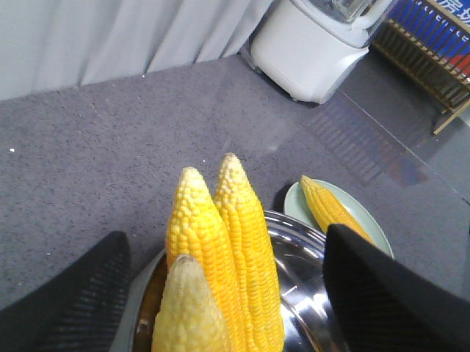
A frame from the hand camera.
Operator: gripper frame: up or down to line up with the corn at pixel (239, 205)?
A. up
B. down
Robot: B.
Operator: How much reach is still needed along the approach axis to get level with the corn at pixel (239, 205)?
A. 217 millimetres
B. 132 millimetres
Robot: B.
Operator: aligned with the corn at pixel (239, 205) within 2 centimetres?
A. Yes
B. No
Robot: B.
